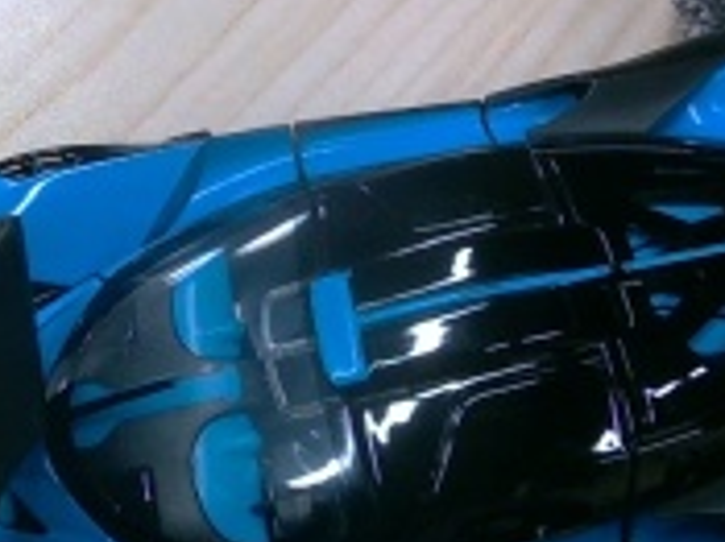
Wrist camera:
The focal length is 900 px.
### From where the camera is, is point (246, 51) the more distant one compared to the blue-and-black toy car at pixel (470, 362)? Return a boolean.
True

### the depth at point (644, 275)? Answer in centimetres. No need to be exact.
9 cm from the camera.

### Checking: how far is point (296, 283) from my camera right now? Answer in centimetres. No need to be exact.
9 cm, roughly.

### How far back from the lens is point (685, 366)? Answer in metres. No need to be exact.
I'd estimate 0.09 m.

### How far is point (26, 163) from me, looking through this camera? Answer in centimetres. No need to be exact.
It's about 11 cm away.

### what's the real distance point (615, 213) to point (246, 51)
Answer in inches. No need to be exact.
They're about 3 in apart.

